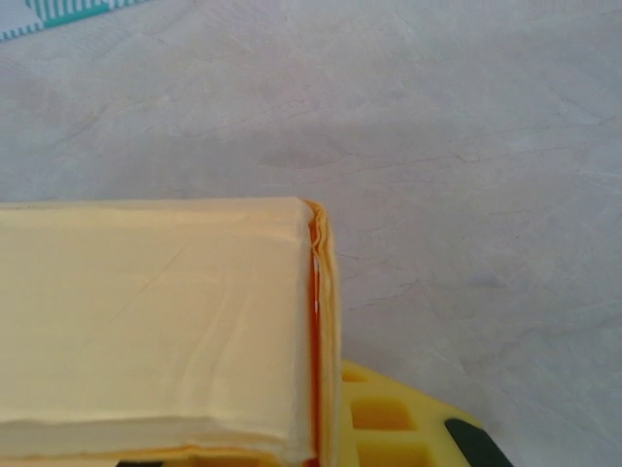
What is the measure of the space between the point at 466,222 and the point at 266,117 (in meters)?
0.13

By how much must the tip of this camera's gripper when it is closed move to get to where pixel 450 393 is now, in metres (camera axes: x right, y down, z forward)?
(0.053, 0.025, 0.050)

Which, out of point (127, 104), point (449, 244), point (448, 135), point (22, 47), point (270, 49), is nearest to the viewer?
point (449, 244)

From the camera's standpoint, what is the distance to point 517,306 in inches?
5.80

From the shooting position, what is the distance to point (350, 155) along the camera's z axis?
201mm

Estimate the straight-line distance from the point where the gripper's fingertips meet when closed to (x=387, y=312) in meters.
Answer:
0.08

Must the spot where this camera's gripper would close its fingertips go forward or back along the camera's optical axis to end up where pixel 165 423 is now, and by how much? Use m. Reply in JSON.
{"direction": "back", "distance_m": 0.053}

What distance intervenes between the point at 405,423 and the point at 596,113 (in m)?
0.18

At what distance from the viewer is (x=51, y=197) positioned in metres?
0.26

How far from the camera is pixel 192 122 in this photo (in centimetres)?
25.1

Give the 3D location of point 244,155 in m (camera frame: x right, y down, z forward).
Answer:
(-0.036, -0.047, 0.225)

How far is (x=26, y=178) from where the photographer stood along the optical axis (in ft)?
0.93

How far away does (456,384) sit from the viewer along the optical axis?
14.3 centimetres

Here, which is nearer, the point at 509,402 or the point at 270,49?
the point at 509,402

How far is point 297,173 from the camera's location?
207 millimetres

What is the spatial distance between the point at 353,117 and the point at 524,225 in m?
0.10

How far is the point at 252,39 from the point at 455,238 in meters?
0.20

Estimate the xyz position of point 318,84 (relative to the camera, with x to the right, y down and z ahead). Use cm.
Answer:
(0.7, -9.1, 22.9)

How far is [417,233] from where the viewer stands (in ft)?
0.56

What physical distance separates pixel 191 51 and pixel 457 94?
19.7cm

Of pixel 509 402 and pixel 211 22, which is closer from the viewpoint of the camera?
pixel 509 402

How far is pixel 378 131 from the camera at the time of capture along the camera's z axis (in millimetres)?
202

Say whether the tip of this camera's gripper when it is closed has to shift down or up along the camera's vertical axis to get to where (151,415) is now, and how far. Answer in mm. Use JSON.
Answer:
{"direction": "up", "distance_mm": 16}

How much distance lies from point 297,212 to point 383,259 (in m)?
0.12

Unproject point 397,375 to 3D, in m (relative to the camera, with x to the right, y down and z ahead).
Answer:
(0.036, 0.056, 0.151)

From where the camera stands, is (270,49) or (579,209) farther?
(270,49)

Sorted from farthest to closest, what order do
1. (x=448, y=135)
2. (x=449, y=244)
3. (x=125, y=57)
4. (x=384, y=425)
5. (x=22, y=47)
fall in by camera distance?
(x=22, y=47) > (x=125, y=57) > (x=448, y=135) > (x=449, y=244) > (x=384, y=425)
